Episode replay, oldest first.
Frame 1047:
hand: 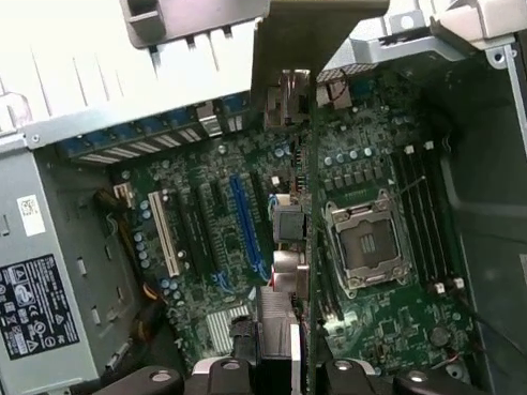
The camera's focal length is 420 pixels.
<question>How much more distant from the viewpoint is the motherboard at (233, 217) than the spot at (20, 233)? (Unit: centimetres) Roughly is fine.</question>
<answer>15 centimeters.</answer>
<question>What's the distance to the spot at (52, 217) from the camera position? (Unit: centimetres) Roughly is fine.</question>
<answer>28 centimeters.</answer>
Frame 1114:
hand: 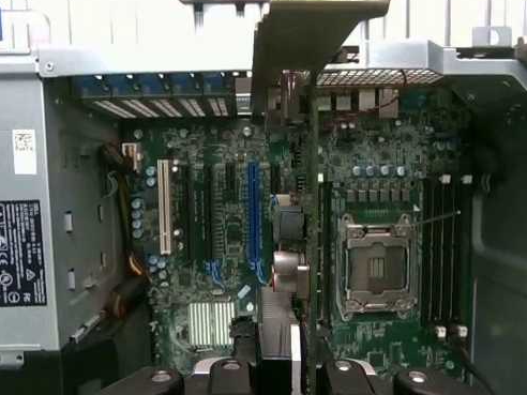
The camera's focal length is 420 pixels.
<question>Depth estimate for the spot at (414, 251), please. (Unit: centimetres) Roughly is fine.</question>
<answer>40 centimeters.</answer>
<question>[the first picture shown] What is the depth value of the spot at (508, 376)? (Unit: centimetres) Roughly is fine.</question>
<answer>40 centimeters.</answer>
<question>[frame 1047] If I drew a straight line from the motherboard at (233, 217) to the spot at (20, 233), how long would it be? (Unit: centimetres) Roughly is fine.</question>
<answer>20 centimeters.</answer>
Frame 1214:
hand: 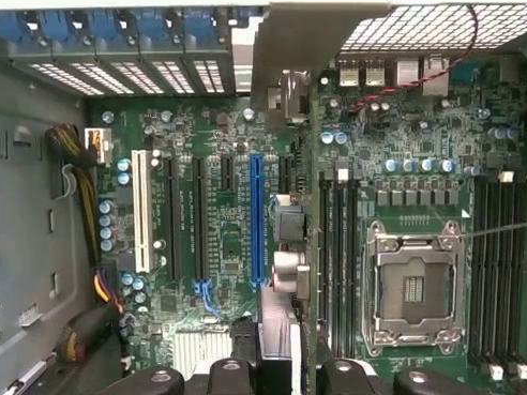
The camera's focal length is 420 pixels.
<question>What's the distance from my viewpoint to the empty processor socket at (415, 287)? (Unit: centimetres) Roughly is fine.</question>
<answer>31 centimeters.</answer>
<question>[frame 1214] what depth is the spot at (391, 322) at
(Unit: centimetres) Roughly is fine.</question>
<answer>31 centimeters.</answer>
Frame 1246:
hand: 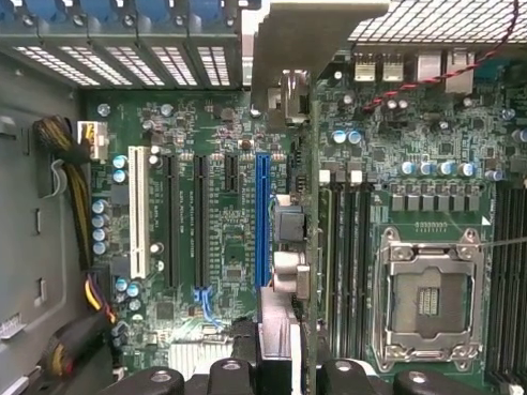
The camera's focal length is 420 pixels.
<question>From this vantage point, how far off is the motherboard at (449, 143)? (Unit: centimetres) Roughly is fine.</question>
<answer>29 centimeters.</answer>
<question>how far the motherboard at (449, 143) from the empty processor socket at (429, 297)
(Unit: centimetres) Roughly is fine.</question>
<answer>11 centimeters.</answer>
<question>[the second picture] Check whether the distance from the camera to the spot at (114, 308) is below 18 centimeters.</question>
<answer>Nope.</answer>
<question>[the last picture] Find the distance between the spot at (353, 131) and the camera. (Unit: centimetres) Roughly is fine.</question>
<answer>28 centimeters.</answer>
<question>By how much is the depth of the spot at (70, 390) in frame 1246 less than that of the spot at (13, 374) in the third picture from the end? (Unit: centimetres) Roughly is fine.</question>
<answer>4 centimeters.</answer>
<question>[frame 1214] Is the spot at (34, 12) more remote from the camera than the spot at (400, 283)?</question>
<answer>Nope.</answer>
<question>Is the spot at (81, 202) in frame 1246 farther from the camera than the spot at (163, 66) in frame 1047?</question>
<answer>Nope.</answer>
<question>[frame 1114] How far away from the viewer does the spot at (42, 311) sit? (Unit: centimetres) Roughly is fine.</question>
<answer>25 centimeters.</answer>
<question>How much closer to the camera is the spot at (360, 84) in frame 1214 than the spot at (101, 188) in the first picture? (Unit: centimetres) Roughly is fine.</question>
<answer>9 centimeters.</answer>
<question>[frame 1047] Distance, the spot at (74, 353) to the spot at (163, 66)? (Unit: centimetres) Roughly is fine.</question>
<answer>29 centimeters.</answer>
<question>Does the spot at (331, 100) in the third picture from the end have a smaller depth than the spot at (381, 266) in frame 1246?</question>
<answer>Nope.</answer>
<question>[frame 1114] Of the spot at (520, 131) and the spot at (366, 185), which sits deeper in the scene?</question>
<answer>The spot at (366, 185).</answer>
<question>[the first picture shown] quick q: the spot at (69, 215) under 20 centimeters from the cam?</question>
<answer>Nope.</answer>
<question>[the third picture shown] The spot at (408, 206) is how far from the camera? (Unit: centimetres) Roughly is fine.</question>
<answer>31 centimeters.</answer>
